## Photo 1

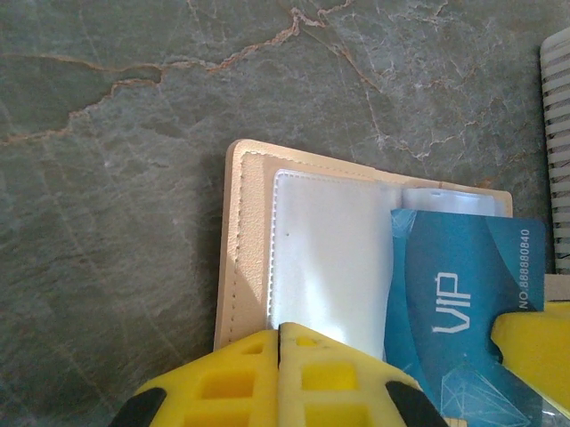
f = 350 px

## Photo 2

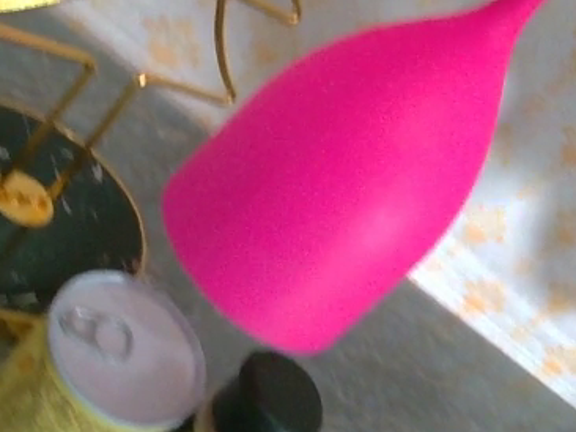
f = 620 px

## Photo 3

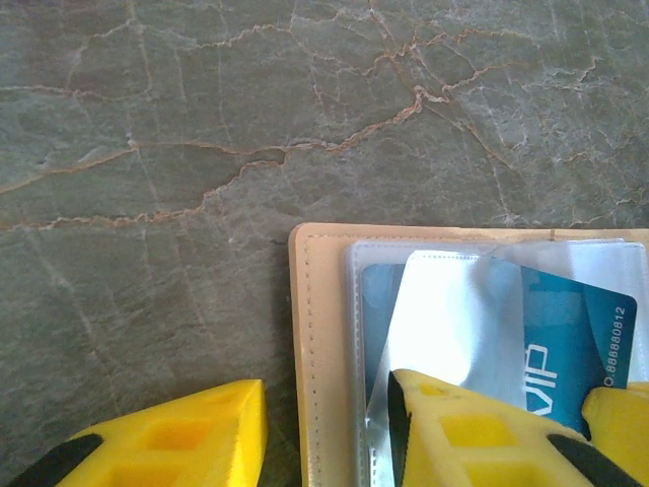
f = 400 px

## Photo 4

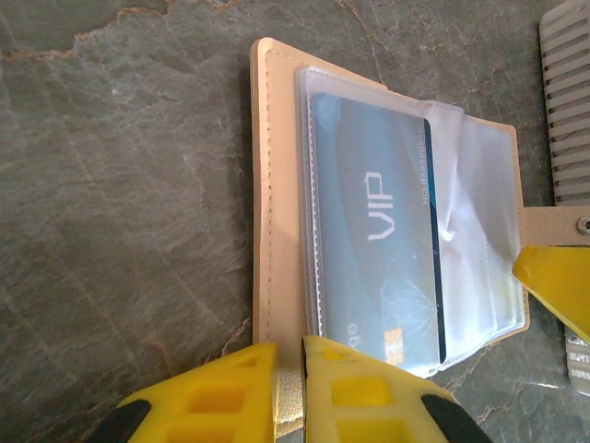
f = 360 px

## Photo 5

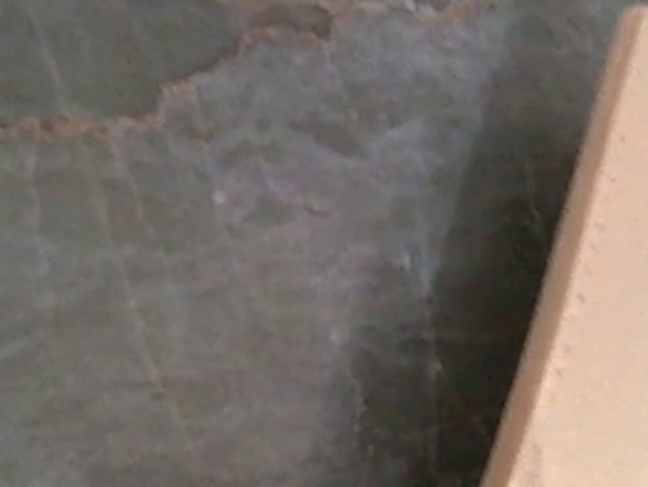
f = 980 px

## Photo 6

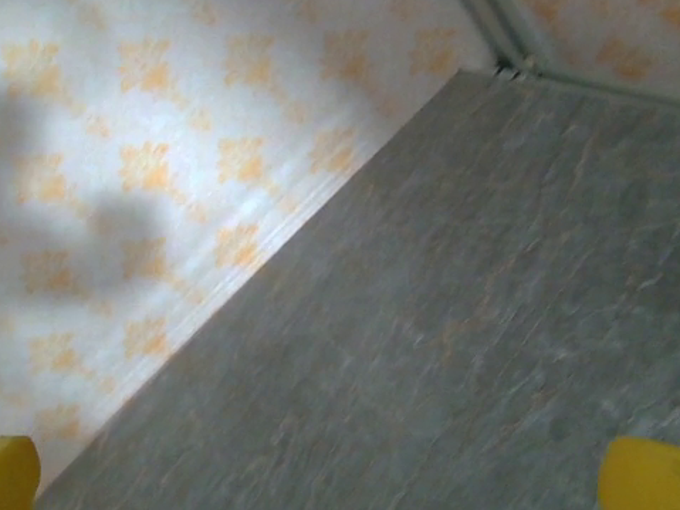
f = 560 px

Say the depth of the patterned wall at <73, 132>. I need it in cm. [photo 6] 49.5
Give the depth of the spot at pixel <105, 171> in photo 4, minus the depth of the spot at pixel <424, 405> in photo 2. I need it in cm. -44.9
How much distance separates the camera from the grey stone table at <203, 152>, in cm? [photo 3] 9.8
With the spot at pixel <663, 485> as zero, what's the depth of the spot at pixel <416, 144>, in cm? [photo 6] 47.6
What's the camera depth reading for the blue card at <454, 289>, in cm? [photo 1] 11.8
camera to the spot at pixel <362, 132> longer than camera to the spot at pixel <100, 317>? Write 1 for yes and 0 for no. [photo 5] 1
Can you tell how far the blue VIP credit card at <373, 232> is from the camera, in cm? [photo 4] 10.9
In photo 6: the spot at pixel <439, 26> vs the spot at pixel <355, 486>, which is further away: spot at pixel <439, 26>
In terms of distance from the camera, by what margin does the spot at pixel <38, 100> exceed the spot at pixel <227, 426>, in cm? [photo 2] 19.3
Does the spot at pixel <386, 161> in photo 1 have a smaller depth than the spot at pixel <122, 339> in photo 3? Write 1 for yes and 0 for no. 0
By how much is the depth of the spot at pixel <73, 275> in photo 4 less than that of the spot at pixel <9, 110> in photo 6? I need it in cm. 39.9
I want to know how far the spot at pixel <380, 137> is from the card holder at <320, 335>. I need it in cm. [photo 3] 6.2
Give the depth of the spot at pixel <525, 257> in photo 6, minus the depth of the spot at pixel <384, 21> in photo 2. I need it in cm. -16.7
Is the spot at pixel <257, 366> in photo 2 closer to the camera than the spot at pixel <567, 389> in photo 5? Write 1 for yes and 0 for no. 0
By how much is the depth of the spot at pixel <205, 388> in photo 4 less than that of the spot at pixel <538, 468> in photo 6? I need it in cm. 20.7
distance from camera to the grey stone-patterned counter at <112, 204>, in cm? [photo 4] 7.7
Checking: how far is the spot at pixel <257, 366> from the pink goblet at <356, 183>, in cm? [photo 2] 10.6
